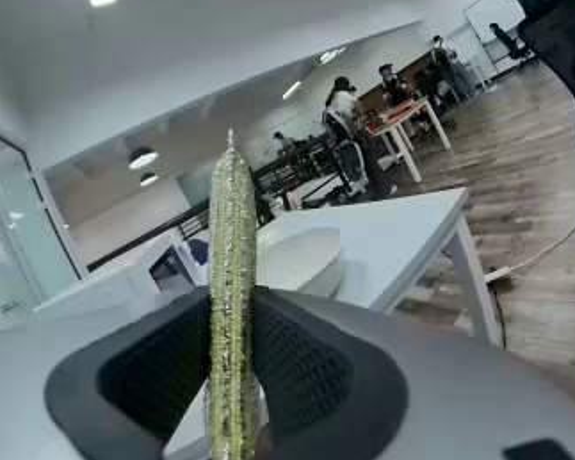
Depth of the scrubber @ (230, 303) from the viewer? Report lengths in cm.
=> 10.7 centimetres
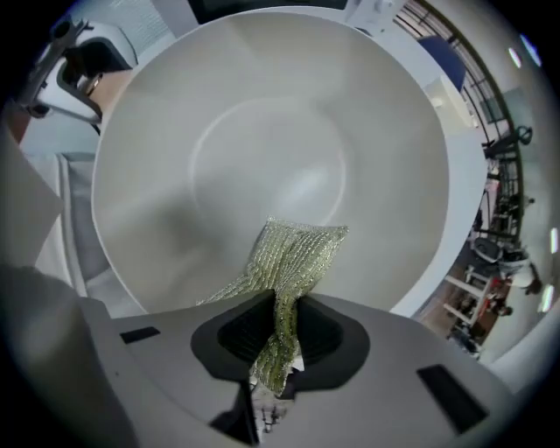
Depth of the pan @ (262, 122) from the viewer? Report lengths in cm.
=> 13.3 centimetres
